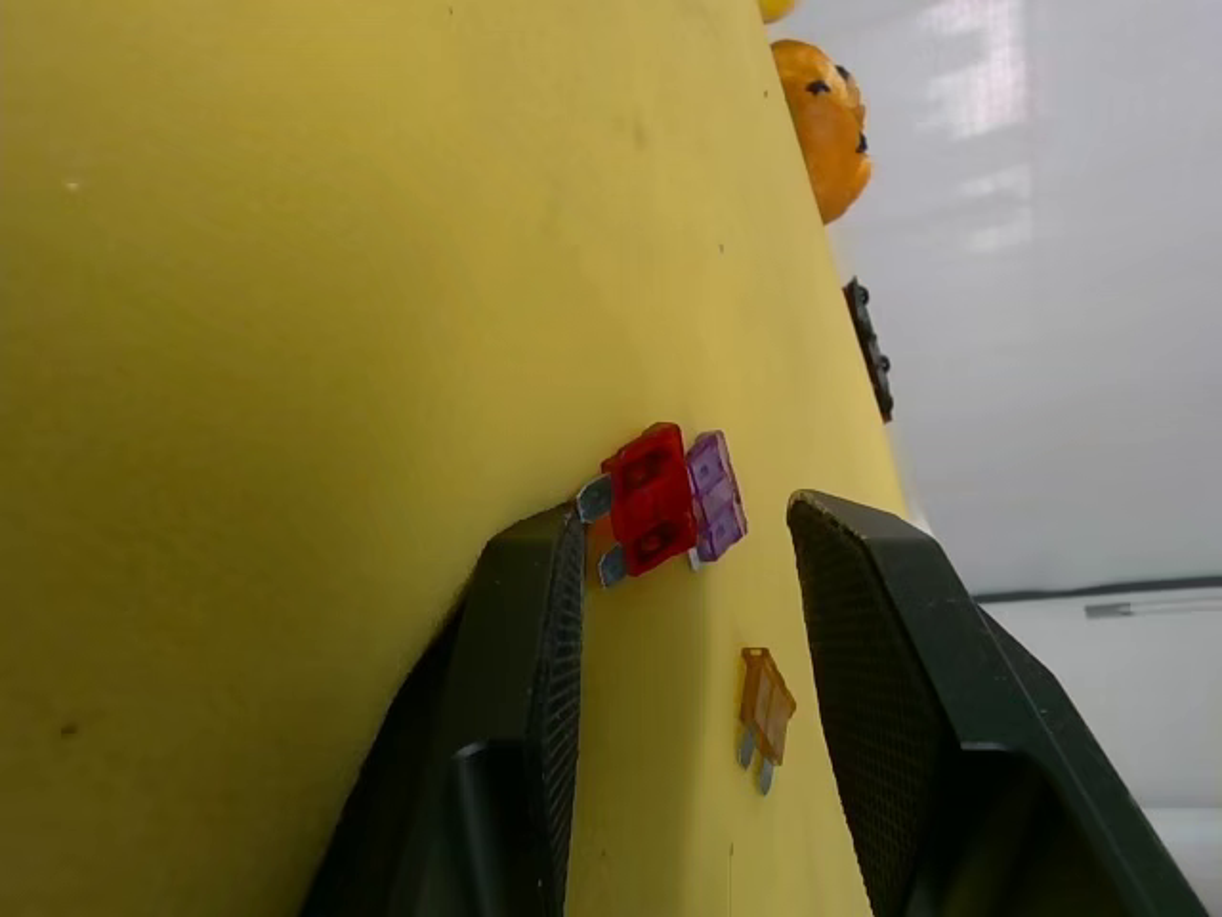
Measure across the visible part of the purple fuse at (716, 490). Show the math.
Actual size: about 2.0 cm
Endpoints: (711, 433), (723, 554)
Apparent size = sqrt((723 - 711)^2 + (554 - 433)^2) = 122 px
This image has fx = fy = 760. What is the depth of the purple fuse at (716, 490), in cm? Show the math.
Depth = focal length * actual size / apparent size = 760 * 2.0 / 122 = 12.5 cm
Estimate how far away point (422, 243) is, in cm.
8.2
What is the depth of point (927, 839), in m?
0.062
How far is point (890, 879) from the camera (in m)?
0.069
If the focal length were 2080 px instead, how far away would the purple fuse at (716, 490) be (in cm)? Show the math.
Depth = focal length * actual size / apparent size = 2080 * 2.0 / 122 = 34.1 cm
